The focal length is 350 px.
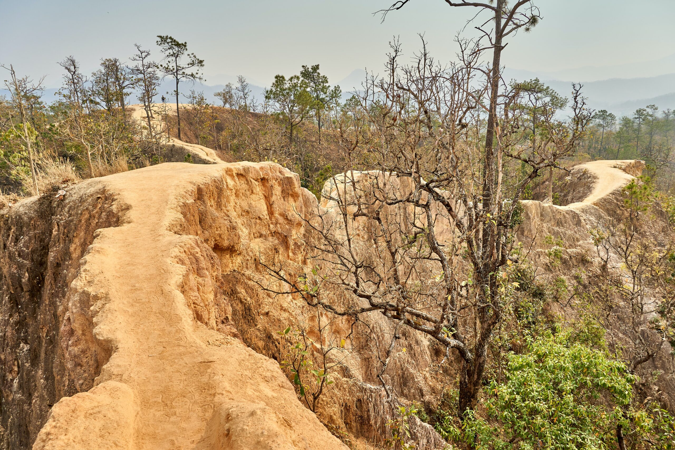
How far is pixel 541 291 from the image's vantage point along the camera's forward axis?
15.3m

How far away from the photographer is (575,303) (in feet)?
51.5

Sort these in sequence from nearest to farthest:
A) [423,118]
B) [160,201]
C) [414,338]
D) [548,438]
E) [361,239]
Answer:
[548,438] → [160,201] → [423,118] → [414,338] → [361,239]

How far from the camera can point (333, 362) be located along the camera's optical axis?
8.63 m

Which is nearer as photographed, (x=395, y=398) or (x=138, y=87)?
(x=395, y=398)

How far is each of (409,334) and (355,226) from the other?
5.47m

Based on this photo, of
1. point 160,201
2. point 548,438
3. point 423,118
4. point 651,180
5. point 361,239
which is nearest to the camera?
point 548,438

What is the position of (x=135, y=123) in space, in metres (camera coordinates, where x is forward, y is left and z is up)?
(29.50, 16.91, 8.50)

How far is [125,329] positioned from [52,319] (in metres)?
3.70

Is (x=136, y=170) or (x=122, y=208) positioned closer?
(x=122, y=208)

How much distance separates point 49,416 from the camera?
309 cm

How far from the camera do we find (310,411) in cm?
436

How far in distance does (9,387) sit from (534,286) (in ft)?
55.0

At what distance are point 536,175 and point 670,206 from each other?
20030 mm

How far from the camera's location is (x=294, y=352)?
24.0 ft

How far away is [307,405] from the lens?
606 centimetres

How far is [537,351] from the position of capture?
7.11 metres

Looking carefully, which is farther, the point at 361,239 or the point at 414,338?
the point at 361,239

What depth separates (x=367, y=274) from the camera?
1356 cm

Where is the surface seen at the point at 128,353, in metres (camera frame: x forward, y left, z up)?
(4.09, 2.43, -1.49)

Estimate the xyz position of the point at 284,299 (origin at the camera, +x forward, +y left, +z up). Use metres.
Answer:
(8.46, 1.29, -1.78)

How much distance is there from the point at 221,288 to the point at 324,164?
2306cm

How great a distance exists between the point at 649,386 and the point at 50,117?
56.8 meters
